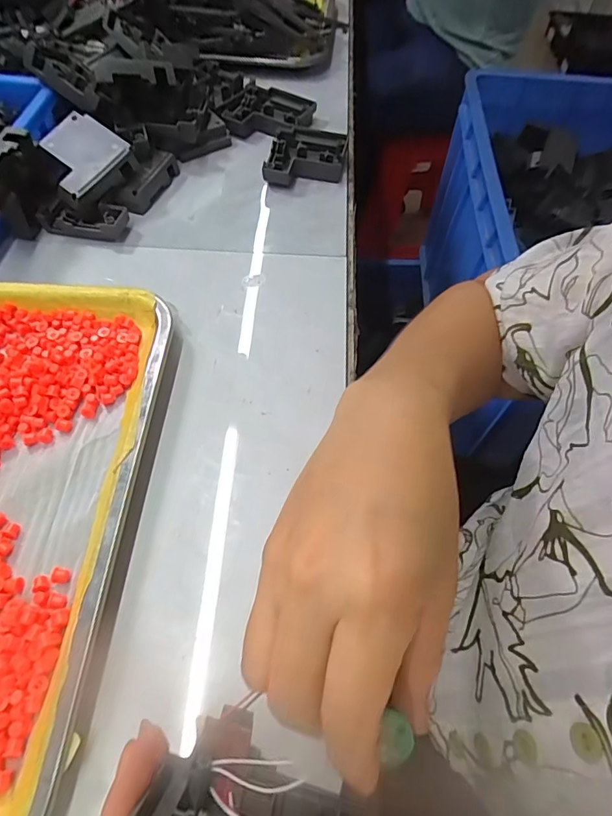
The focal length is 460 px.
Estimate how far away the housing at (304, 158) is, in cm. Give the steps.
Edge pixels: (263, 163), (345, 163)
Actual size ≈ 8.5 cm
Size in the image = 345 − 263 = 82 px
Depth = focal length × actual size ÷ size in the image = 460 × 8.5 ÷ 82 = 47.7 cm
